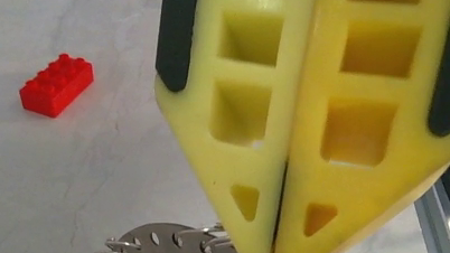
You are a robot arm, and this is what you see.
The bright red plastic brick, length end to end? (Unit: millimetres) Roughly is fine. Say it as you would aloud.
Sixty-five millimetres.
